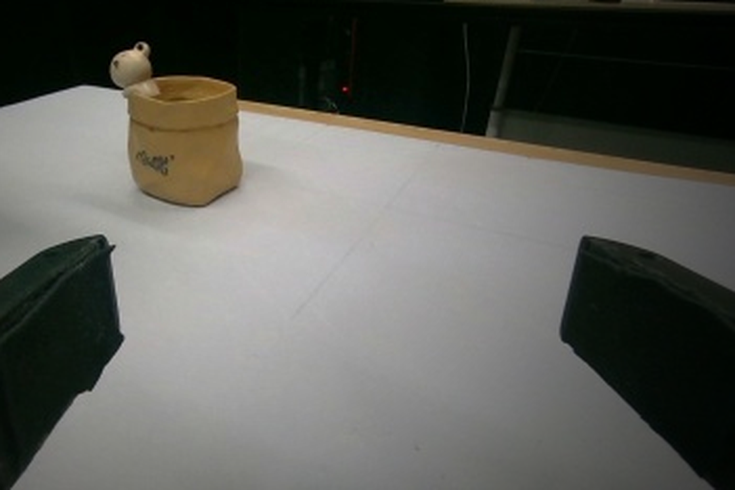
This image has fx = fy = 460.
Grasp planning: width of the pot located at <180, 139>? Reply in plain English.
About 7.8cm across.

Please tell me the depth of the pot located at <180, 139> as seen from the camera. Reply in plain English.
Roughly 30.4cm.

